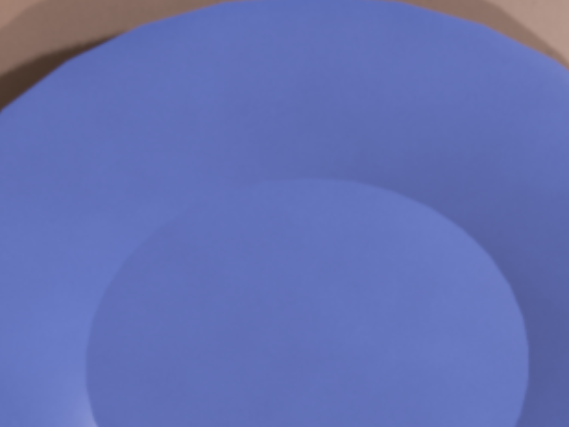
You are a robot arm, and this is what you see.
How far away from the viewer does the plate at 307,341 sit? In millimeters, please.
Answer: 216 millimeters
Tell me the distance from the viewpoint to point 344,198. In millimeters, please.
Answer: 202 millimeters
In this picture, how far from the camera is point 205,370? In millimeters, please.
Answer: 219 millimeters
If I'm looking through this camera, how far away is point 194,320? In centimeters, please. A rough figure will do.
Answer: 21 centimeters
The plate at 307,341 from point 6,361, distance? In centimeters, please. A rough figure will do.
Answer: 7 centimeters
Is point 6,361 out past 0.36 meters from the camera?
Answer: no
